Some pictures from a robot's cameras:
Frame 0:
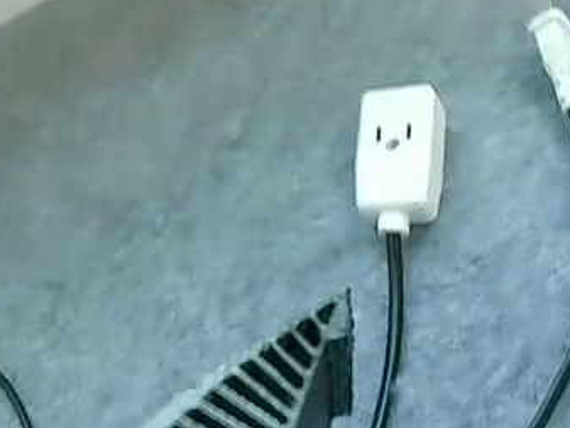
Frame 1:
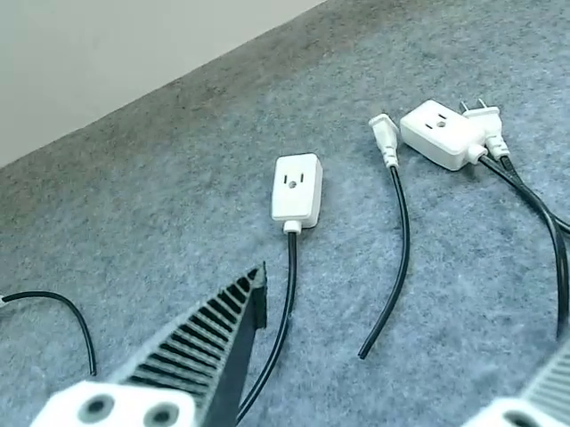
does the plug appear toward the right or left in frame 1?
right
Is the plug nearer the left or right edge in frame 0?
right
